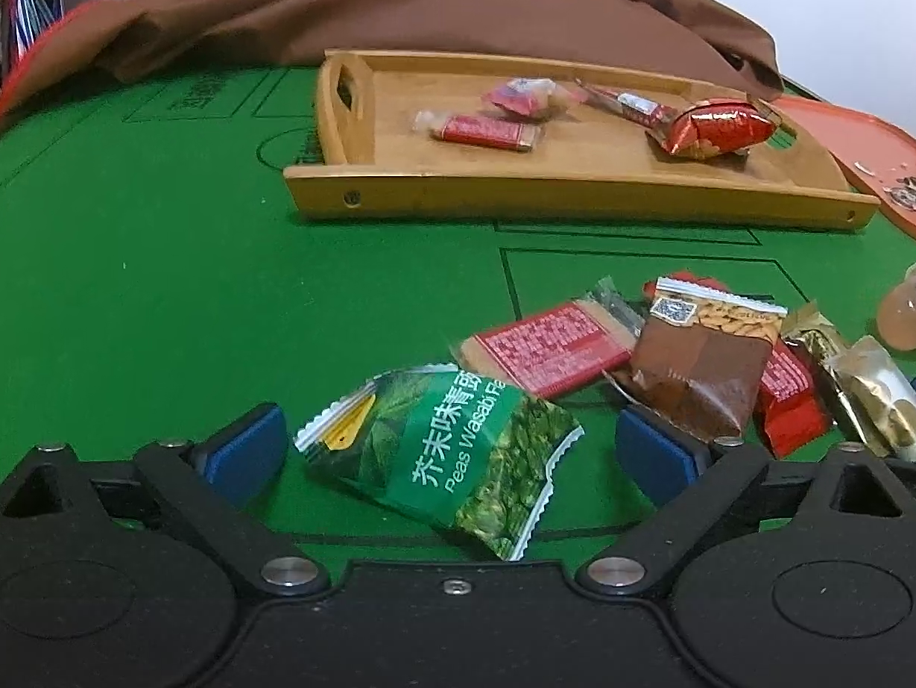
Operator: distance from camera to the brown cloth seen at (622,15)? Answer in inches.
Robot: 22.7 in
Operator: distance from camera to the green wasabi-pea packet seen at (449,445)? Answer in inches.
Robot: 5.4 in
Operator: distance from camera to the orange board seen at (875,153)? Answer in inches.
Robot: 19.1 in
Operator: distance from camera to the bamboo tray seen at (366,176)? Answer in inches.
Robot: 9.7 in
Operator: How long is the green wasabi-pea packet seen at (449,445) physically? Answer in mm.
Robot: 62 mm
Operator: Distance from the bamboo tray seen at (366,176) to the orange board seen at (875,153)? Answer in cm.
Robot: 57.0 cm
